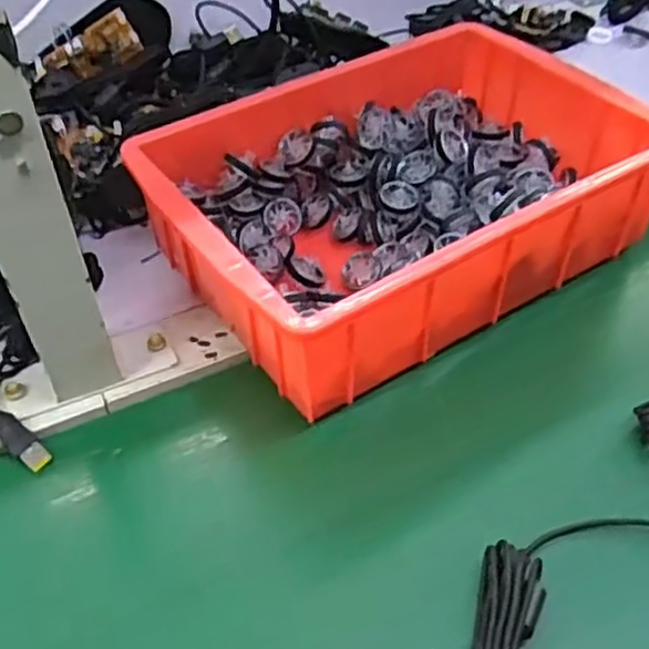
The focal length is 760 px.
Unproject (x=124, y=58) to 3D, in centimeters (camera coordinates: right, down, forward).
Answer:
(-15.3, -20.3, 59.8)

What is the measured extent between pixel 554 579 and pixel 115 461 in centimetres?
23.4

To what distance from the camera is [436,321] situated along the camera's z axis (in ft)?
1.41

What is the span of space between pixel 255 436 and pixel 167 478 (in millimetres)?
54

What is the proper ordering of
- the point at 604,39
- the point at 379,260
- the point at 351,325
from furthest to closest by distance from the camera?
the point at 604,39
the point at 379,260
the point at 351,325

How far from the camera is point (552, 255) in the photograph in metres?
0.46

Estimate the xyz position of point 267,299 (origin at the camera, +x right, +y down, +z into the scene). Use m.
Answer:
(-0.028, -0.012, 0.373)

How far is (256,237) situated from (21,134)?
0.20 metres

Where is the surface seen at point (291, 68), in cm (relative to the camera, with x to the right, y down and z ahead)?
(-2.6, -20.4, 62.3)

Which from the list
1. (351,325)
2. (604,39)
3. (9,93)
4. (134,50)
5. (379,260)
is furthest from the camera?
(604,39)

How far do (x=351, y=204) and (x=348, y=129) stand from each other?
55 mm

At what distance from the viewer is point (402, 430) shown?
0.44 meters

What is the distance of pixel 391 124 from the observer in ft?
1.77

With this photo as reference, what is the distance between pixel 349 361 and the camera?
15.79 inches

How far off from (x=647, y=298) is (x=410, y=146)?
189 millimetres

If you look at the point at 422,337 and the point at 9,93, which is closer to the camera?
the point at 9,93

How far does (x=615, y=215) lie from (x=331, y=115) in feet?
0.66

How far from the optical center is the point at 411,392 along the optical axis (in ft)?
1.47

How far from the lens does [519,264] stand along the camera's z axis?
446 mm

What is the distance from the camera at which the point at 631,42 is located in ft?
2.37

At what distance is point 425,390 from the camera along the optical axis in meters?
0.45

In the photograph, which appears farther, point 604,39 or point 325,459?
point 604,39

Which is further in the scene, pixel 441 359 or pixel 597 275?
pixel 597 275
